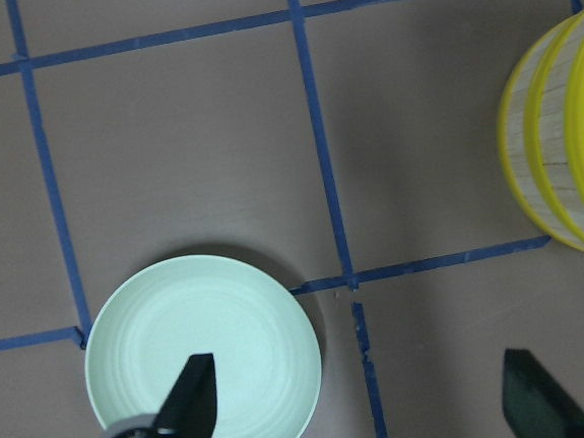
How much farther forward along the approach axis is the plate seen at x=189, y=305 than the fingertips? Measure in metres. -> 0.254m
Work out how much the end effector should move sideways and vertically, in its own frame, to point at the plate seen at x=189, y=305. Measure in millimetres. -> 131mm to the left, then 70mm down
